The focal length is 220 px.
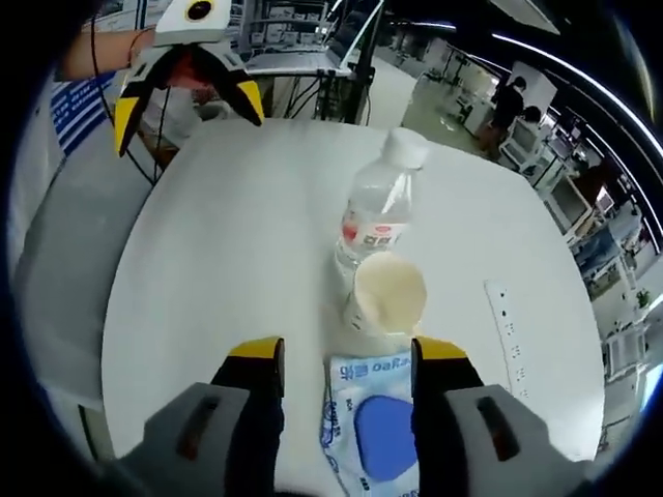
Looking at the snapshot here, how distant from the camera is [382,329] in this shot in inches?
6.18

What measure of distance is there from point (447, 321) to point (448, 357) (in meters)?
0.206

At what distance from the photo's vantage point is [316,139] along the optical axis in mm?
439

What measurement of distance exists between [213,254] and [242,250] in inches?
1.58

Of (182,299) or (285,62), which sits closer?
(182,299)

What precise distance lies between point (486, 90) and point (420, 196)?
496.7 cm

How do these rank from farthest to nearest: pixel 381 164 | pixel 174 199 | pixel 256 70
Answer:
pixel 256 70, pixel 174 199, pixel 381 164

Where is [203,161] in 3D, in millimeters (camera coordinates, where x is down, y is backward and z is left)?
(-153, -338, 269)

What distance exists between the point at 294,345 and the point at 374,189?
170 mm

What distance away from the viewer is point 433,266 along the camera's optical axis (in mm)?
299

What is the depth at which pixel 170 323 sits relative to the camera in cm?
17.8

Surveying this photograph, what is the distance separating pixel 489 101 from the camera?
8.378ft

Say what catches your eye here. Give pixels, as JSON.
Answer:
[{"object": "packet", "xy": [370, 431]}]

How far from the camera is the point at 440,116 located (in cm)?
329.7

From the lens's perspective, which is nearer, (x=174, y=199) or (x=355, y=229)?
(x=355, y=229)

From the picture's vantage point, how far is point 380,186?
0.523 feet

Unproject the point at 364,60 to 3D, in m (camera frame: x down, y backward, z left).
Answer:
(-0.503, -0.457, -0.057)

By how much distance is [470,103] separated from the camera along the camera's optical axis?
9.940 ft
